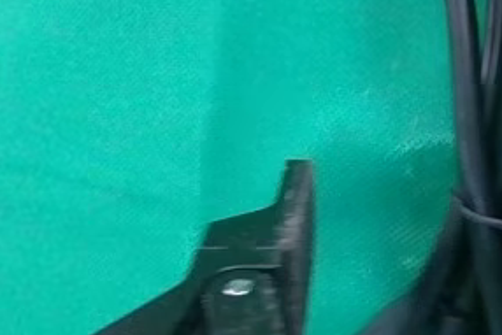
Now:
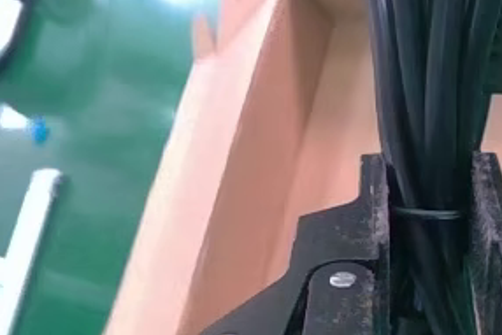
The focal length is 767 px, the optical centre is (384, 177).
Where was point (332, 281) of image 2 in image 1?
on the gripper
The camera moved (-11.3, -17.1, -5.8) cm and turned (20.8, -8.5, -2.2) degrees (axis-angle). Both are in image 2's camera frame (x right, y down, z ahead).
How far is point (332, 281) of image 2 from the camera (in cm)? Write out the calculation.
In image 1: it moves with the camera, so can't triangulate
Estimated depth: about 12.0 cm
